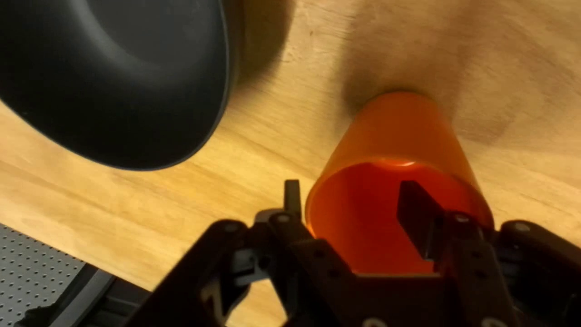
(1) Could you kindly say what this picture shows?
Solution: The picture shows a black gripper at an orange cup on a wooden surface, with a dark bowl nearby.
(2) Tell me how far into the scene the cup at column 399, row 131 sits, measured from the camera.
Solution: 14.1 centimeters
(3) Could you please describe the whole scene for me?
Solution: A black gripper is reaching towards an orange cup that lies on its side on a light wooden surface, with its open end facing the gripper. A dark, smooth bowl sits at the upper left, partly out of view. In the lower left corner there is a grey surface with small dots or holes, next to some dark and grey parts.
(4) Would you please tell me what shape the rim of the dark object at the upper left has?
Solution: Rounded and curved
